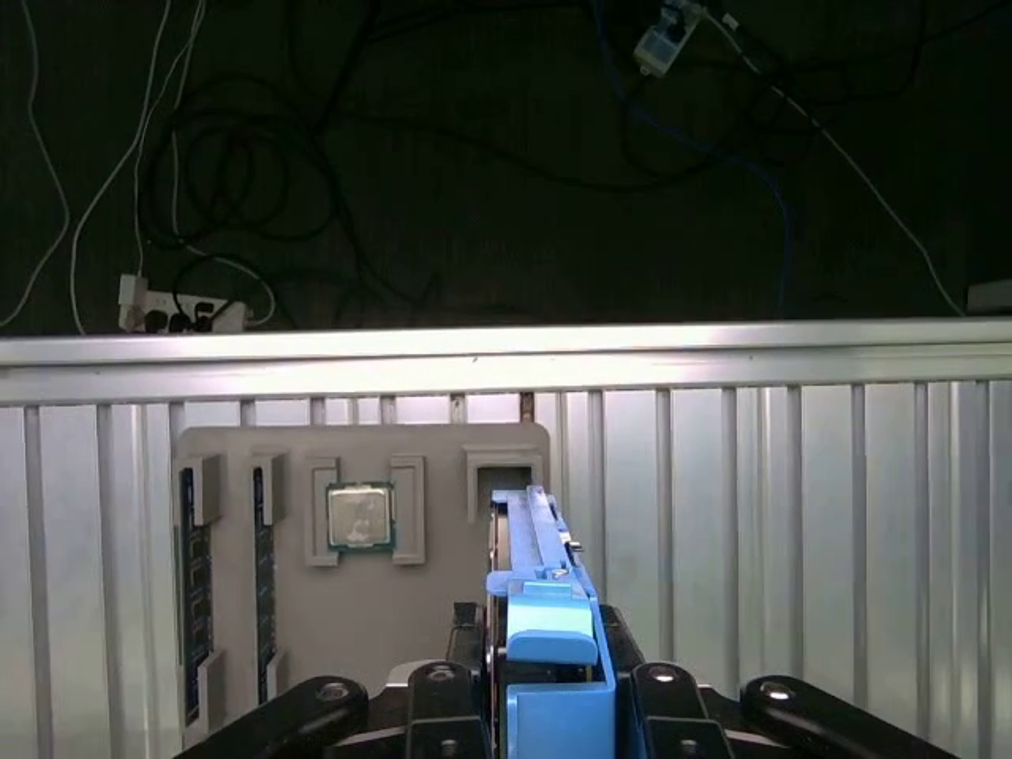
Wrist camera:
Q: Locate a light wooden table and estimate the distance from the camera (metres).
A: I don't see a light wooden table.
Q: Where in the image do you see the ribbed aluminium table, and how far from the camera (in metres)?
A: (821, 522), 0.371 m
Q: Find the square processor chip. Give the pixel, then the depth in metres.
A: (361, 516), 0.337 m
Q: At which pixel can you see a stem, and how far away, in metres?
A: This photo doesn't show any stem.
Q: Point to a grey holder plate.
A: (446, 590)
